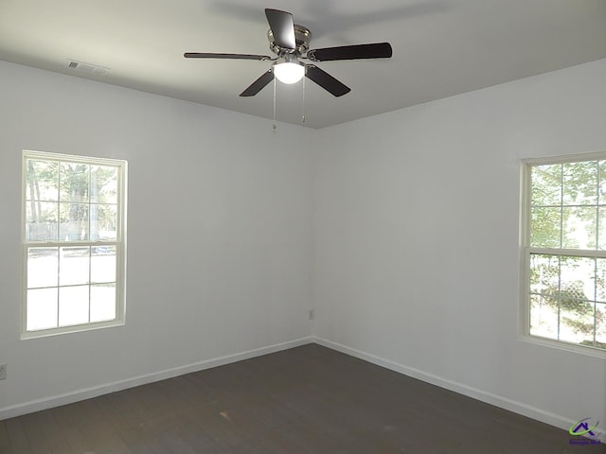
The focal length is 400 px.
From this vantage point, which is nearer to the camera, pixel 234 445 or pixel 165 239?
pixel 234 445

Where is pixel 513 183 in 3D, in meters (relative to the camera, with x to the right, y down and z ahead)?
(1.81, -0.38, 3.40)

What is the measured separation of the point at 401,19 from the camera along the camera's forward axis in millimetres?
2379

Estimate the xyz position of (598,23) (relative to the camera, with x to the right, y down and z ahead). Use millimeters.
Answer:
(1797, -1239, 2404)

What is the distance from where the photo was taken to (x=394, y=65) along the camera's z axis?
3084 mm

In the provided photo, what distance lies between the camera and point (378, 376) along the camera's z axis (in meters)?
4.11

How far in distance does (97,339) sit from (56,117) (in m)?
1.96

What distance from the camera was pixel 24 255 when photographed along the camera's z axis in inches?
129

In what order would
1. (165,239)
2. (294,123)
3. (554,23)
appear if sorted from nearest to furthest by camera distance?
(554,23), (165,239), (294,123)

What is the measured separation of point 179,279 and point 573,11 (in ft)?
12.4

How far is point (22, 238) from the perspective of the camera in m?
3.26

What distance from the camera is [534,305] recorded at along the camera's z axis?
11.1 feet

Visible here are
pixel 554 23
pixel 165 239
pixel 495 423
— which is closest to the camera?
pixel 554 23

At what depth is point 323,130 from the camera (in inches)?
203

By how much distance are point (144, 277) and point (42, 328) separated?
0.91 metres

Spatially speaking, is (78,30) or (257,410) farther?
(257,410)

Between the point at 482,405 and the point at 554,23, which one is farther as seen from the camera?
the point at 482,405

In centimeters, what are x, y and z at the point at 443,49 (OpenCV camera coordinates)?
(99, -125, 279)

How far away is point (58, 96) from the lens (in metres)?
3.36

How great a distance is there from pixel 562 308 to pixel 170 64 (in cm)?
370

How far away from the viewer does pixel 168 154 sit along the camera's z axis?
157 inches

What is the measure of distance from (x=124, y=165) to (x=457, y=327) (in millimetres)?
3524

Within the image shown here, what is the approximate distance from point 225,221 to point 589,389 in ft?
11.7
